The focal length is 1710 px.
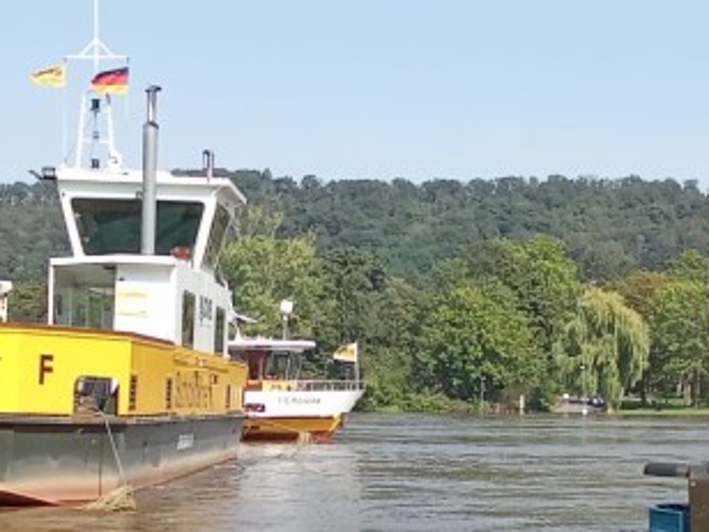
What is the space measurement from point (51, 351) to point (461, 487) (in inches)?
379

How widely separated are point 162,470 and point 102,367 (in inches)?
151

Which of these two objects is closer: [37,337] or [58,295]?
[37,337]

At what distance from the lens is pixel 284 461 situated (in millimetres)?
33947

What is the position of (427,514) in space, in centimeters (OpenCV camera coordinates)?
(88, 301, 2052)

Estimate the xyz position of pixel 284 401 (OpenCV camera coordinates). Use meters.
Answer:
(-1.82, 3.55, 44.63)

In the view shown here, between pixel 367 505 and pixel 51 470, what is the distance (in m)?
4.63

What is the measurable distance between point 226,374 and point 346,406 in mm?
15346

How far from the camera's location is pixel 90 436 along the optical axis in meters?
19.5

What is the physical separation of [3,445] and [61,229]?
10.9 m

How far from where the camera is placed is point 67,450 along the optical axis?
19.2 metres

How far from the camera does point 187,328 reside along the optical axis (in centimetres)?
2857

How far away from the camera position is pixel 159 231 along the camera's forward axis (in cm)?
2897

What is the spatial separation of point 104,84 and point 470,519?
1311cm

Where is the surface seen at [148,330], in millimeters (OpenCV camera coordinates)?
(-3223, 1019, 26967)

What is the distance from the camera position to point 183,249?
2879cm

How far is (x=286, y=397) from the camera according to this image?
44505mm

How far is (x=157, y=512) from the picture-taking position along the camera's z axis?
63.6 feet

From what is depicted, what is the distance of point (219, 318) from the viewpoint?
33.7 meters
